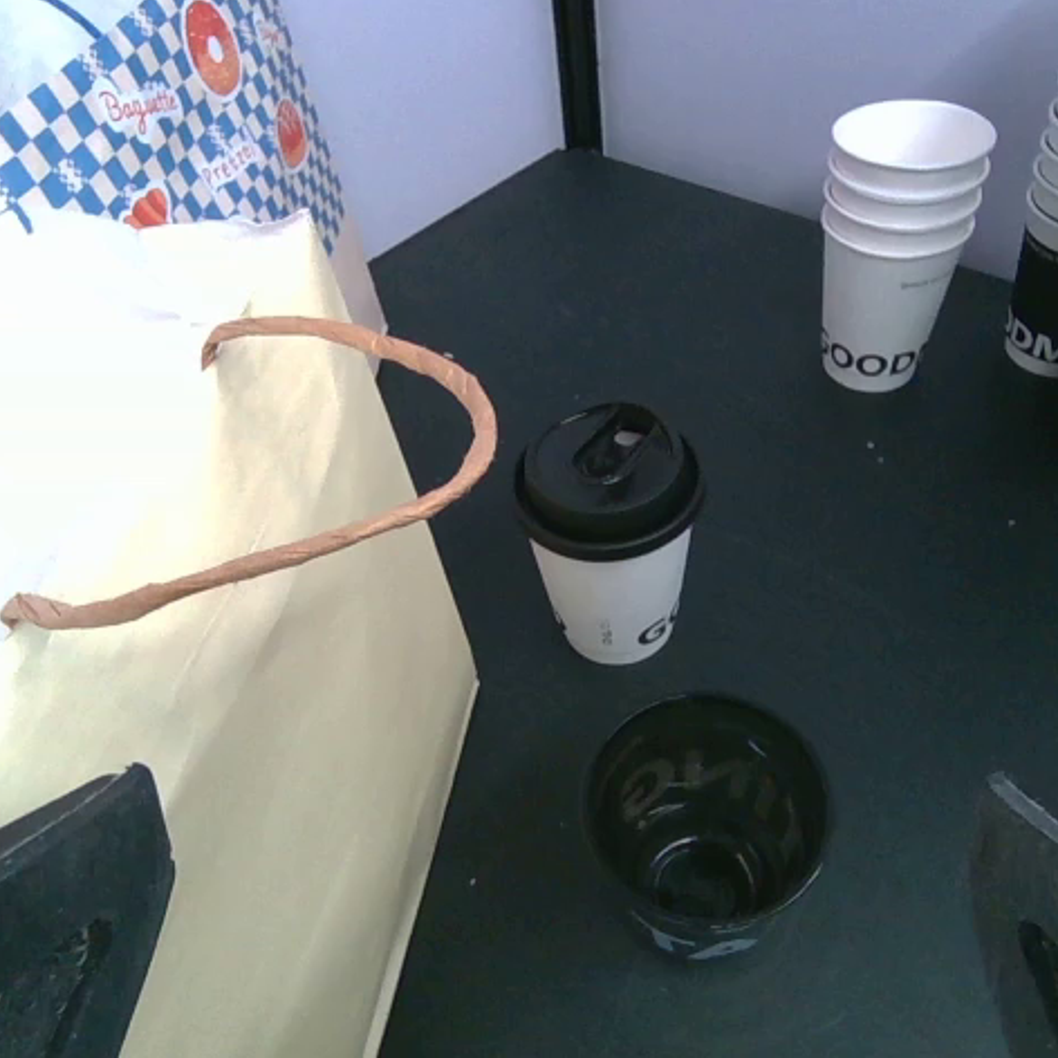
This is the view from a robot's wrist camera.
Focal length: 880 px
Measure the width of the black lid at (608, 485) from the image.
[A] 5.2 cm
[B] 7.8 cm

B

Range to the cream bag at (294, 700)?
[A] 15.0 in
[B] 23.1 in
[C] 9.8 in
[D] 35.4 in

C

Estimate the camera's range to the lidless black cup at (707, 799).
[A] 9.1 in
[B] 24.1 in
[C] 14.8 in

C

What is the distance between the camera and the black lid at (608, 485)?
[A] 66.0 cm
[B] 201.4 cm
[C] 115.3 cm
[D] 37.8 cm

D

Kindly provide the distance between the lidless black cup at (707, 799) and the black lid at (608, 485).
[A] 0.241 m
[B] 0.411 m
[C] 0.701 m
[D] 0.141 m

D

